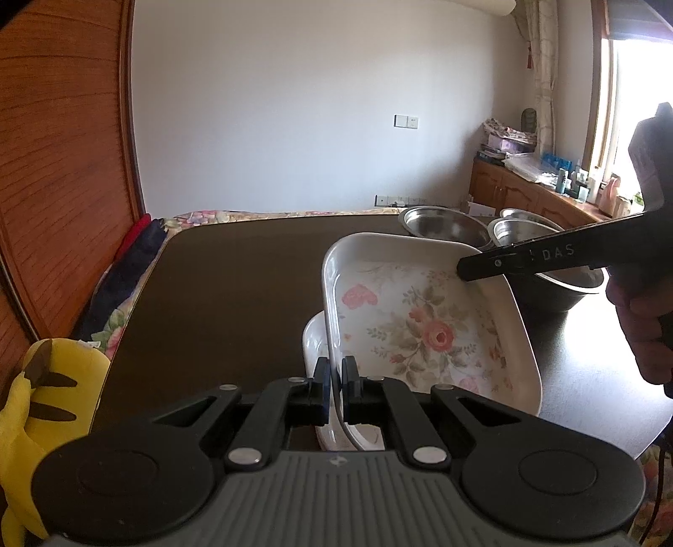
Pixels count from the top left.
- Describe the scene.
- A gripper is holding a white dish with a rose pattern over a dark table, with another white dish beneath it. Metal bowls sit towards the back right, and a hand holding a second black device reaches in from the right. Behind them are a pale wall, a cluttered wooden cabinet and a bright window.
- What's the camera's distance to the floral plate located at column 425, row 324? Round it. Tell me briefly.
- I'd estimate 19cm.
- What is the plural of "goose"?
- Geese.
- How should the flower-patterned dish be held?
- Firmly but gently, by its rim.
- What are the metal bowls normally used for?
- Mixing, washing or holding food.
